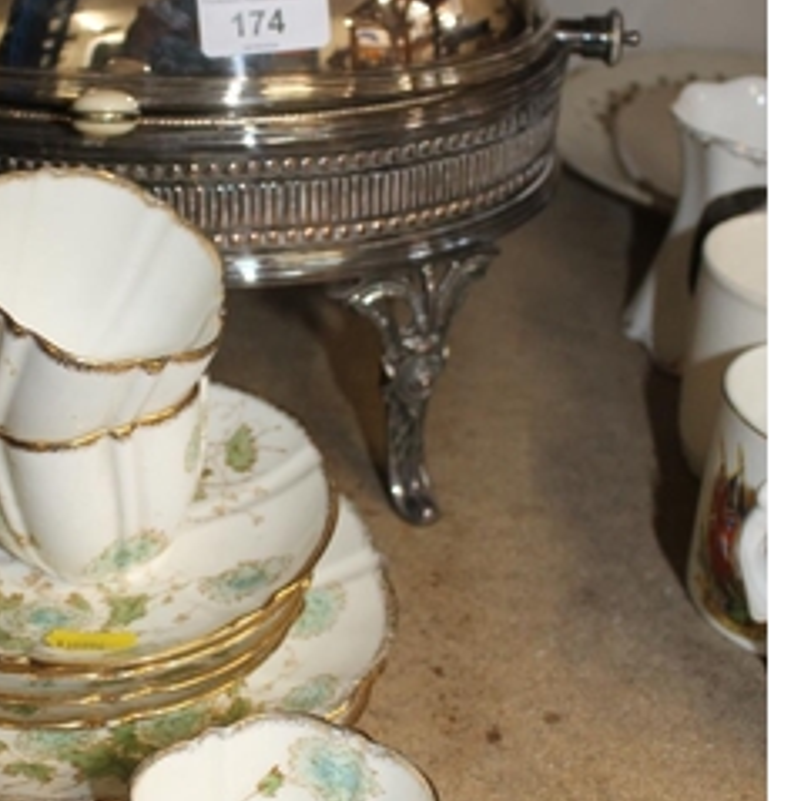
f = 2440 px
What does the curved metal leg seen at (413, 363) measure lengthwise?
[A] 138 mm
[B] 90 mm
[B]

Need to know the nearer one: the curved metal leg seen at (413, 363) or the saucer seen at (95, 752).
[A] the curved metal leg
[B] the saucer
[B]

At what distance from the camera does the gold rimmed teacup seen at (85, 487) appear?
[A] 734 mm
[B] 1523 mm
[A]

